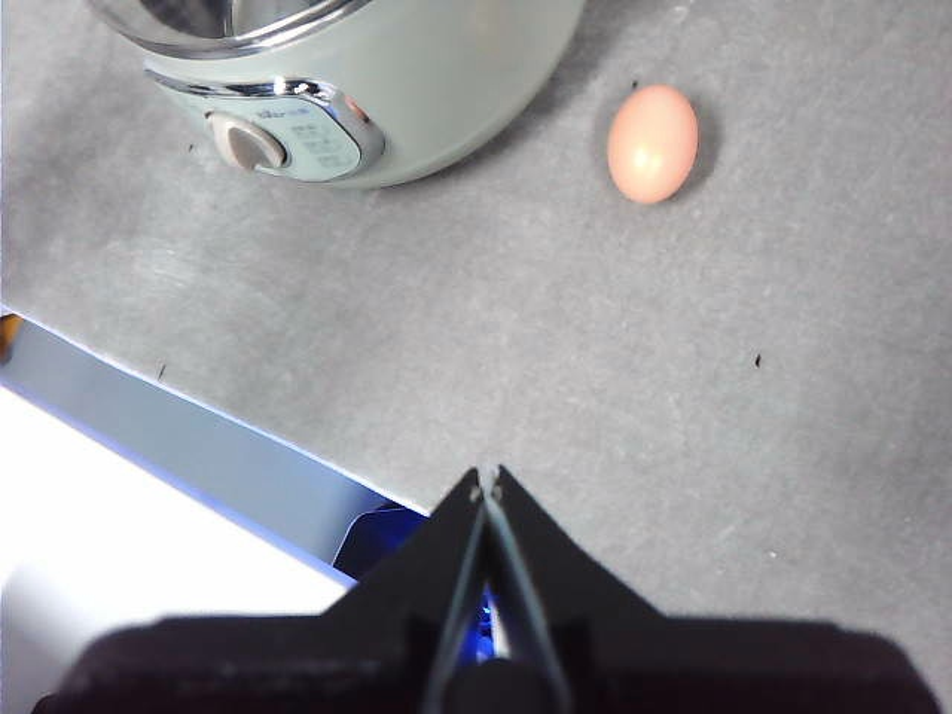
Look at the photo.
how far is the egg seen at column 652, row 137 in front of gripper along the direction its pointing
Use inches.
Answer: 8.6 inches.
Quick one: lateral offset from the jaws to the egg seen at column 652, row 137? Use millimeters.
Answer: Right 78 millimeters.
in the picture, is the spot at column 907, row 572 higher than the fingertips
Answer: No.
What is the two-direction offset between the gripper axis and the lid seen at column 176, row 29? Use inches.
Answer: Left 5.8 inches, up 4.0 inches.
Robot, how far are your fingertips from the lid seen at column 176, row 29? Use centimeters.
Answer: 29.9 centimeters.
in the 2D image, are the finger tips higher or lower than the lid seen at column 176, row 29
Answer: Lower.
